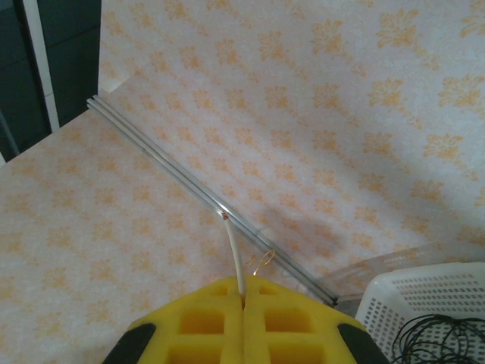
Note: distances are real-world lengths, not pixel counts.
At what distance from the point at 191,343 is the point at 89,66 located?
160.41 inches

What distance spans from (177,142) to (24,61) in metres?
2.196

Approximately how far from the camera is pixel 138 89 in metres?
0.747

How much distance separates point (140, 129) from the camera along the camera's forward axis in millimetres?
864

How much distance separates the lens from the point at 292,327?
0.239 feet

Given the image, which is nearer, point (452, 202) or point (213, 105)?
point (452, 202)

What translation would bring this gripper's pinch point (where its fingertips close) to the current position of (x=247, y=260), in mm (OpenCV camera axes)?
(5, 206, 789)

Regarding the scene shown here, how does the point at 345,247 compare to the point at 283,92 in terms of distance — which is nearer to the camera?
the point at 283,92

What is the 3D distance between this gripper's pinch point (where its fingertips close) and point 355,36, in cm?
42.8

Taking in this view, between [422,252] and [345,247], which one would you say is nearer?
[422,252]

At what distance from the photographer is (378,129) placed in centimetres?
49.1

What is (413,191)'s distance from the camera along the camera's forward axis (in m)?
0.538

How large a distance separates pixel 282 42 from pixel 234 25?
0.089 meters

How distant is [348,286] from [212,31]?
2.480 feet

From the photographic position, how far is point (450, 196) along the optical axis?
19.88 inches

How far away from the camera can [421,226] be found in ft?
1.906

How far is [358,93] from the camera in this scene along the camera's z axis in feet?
1.534

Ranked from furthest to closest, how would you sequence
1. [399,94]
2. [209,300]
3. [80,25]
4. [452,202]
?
[80,25], [452,202], [399,94], [209,300]

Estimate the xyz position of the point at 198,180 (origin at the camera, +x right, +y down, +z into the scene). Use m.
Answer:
(-0.142, 0.004, 0.888)

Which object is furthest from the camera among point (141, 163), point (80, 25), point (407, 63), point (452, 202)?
point (80, 25)

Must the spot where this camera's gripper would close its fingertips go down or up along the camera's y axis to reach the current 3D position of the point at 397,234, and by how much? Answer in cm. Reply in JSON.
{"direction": "down", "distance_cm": 8.2}

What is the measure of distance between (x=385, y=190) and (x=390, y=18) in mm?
306

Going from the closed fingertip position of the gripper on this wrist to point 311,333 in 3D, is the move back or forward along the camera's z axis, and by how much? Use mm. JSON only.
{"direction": "back", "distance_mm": 29}

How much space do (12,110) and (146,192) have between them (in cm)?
246.1

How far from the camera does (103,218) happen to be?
75.8 cm

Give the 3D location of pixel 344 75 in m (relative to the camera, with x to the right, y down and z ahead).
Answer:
(0.154, -0.162, 0.459)

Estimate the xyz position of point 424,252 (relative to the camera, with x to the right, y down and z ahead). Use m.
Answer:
(0.378, 0.155, 0.620)
